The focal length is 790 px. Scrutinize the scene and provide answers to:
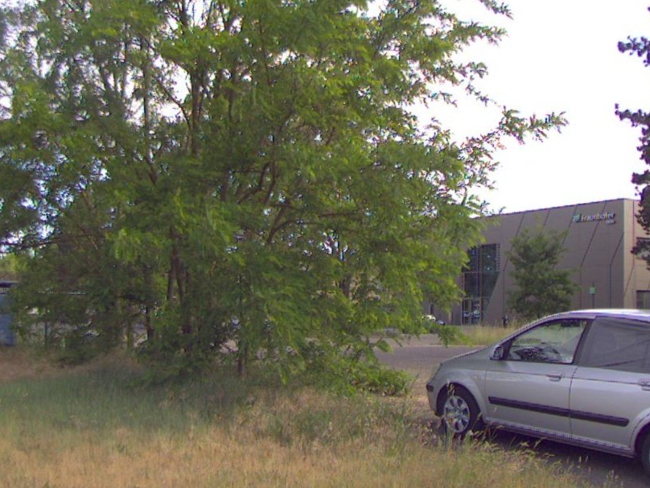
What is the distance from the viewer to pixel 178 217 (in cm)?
894

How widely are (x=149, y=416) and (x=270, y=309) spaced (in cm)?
180

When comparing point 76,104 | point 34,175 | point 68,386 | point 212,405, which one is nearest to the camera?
point 212,405

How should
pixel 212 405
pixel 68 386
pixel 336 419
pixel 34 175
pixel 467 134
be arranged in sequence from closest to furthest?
1. pixel 336 419
2. pixel 212 405
3. pixel 68 386
4. pixel 467 134
5. pixel 34 175

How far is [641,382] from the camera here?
7.17 m

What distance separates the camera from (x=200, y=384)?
964 cm

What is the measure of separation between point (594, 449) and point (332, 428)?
8.80 ft

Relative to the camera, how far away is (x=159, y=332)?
10790 mm

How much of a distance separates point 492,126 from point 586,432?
475 cm

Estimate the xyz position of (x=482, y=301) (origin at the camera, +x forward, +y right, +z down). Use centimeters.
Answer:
(7493, 1451, 517)

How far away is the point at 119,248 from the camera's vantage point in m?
8.24

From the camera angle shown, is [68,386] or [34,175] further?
[34,175]

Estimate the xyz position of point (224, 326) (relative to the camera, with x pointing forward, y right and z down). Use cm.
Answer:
(1072, -138, 108)

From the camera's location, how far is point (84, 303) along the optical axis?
13571 mm

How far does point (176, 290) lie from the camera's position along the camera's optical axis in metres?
13.4

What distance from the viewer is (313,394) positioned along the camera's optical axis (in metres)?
9.50

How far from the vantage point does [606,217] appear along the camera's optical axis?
6487cm

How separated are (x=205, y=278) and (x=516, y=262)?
47.0 m

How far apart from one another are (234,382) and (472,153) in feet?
14.6

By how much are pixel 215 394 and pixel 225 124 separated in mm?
3593

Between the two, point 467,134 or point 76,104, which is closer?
point 467,134

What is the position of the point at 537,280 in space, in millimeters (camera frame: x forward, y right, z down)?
(53482, 13924, 2386)

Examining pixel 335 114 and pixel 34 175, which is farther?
pixel 34 175
